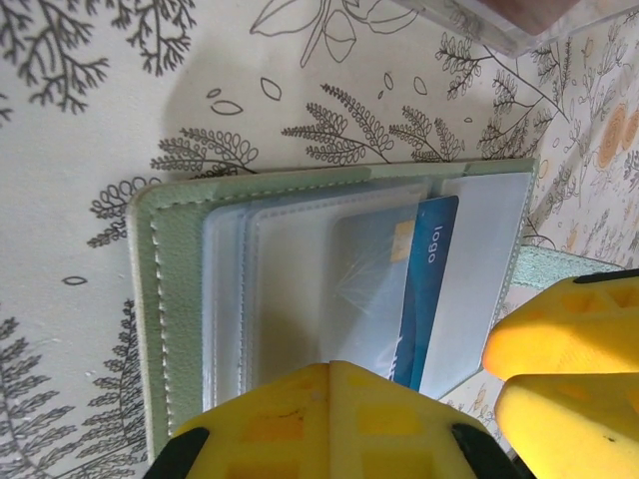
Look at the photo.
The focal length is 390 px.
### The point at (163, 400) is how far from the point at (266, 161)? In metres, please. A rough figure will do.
0.05

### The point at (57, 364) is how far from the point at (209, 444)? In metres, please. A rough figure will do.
0.03

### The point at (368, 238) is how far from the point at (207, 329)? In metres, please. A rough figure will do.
0.04

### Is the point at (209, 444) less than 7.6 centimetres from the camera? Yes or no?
Yes.

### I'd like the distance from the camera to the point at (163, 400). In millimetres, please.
79

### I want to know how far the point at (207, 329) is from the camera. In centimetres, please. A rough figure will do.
8

